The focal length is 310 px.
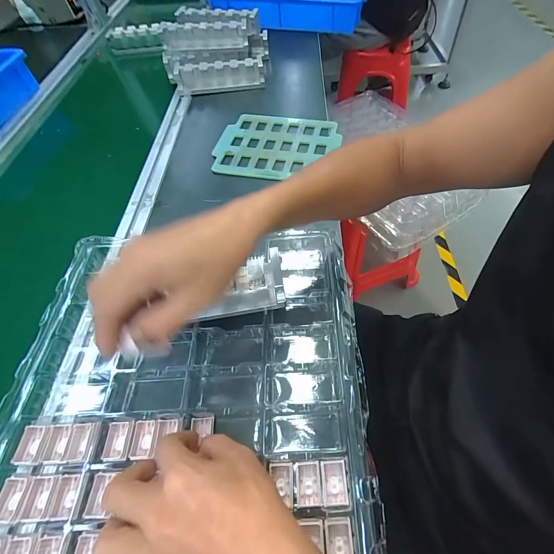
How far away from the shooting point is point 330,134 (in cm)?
56.7

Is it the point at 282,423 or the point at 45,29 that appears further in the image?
the point at 45,29

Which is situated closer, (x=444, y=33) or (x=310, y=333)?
(x=310, y=333)

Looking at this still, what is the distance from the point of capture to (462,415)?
290 millimetres

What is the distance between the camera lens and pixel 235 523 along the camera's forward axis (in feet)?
0.674

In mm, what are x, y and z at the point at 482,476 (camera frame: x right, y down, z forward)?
(190, 183, 272)

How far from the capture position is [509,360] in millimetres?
245

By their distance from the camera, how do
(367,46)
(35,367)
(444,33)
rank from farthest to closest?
(444,33), (367,46), (35,367)

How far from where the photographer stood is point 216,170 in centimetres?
53.6

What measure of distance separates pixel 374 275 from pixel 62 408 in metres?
0.896

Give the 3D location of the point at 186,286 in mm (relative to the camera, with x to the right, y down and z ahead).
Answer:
(-66, 6, 236)

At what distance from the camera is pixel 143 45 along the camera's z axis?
2.831 ft

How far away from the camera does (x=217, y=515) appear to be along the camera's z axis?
20.8 centimetres

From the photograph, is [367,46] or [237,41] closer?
[237,41]

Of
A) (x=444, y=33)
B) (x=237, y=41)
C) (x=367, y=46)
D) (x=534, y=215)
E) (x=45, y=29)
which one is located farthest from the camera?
(x=444, y=33)

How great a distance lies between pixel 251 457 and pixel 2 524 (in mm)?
230

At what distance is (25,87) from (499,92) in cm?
94.5

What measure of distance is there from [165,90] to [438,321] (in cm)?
106.4

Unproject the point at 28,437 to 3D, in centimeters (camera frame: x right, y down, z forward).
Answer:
(-24.5, 15.9, 33.7)

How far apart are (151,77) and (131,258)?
100.3 cm

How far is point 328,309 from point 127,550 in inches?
10.75

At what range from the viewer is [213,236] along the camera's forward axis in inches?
9.37

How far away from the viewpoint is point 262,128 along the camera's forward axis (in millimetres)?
597
